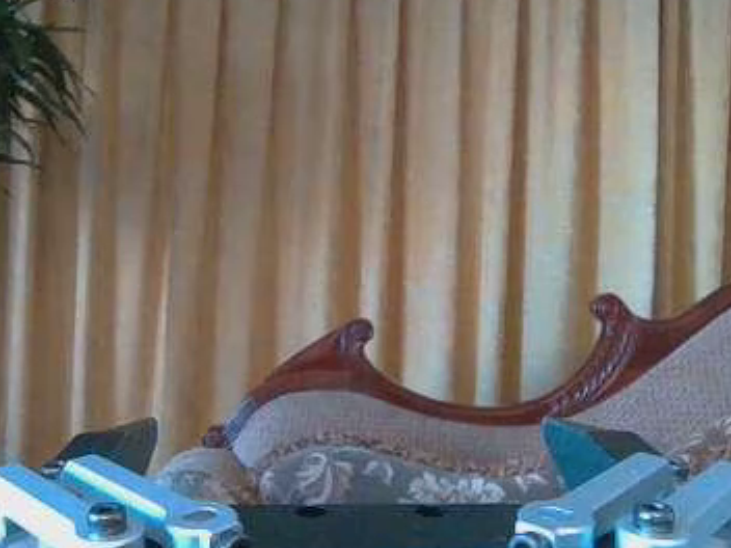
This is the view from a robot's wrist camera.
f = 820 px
Q: camera to the spot at pixel (23, 420) distance pls
A: About 2.40 m
Q: What distance separates the spot at pixel (495, 104) from the spot at pixel (555, 156)?
A: About 0.23 m
Q: what is distance of the spot at pixel (254, 248) to the camera
A: About 2.41 m
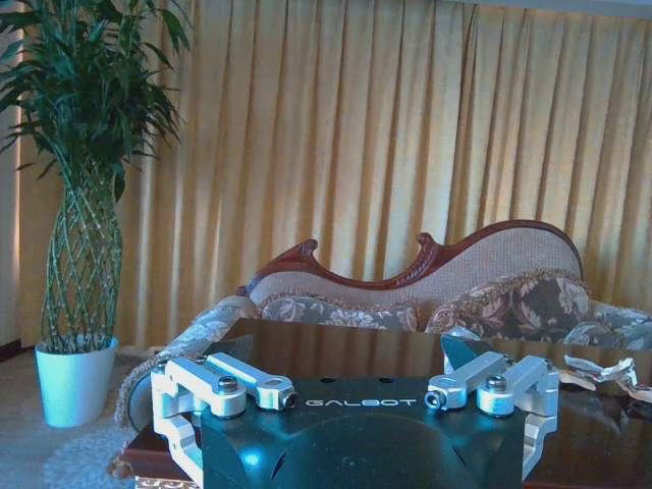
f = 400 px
Q: camera to the spot at pixel (31, 316) distance pls
A: About 2.50 m
Q: What distance separates the spot at pixel (31, 316) from the spot at pixel (280, 180)?
A: About 1.78 m
Q: what is distance of the spot at pixel (418, 214) to the camera
A: About 2.50 m
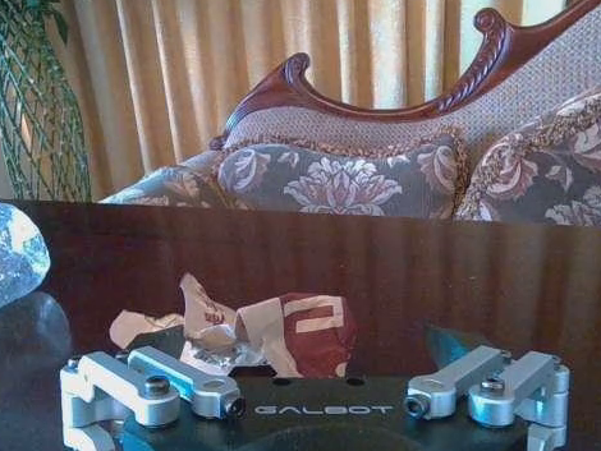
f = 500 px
Q: camera to the spot at pixel (54, 277) distance pls
A: About 0.35 m
Q: What distance separates the spot at pixel (262, 23) from the spot at pixel (54, 277)?
A: About 1.98 m
Q: what is distance of the spot at pixel (503, 95) to the camera
A: About 1.40 m
